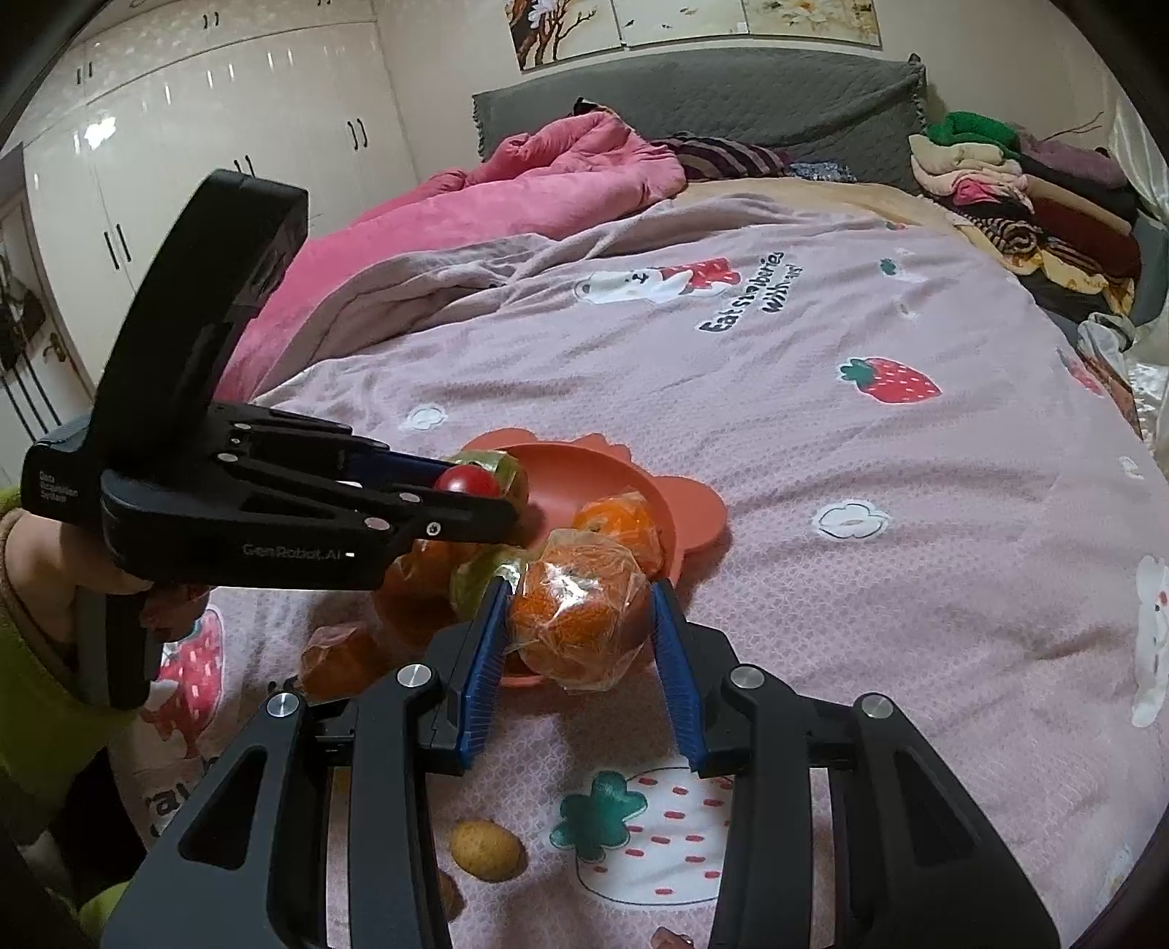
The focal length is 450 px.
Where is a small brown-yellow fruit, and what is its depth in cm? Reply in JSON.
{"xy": [484, 848], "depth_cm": 10.6}
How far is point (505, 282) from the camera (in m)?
0.49
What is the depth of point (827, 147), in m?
1.18
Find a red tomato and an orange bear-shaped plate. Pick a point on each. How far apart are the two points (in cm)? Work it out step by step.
Red tomato: pixel (465, 479), depth ≈ 17.6 cm
Orange bear-shaped plate: pixel (586, 469), depth ≈ 22.9 cm
Offset across the image ≈ 5.0 cm
Depth offset = 22.9 - 17.6 = 5.3 cm
Straight-line distance = √(offset across the image² + depth offset²) = √(5.0² + 5.3²) = 7.3 cm
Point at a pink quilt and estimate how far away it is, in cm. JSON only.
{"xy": [570, 182], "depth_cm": 66.8}
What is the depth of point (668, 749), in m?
0.13
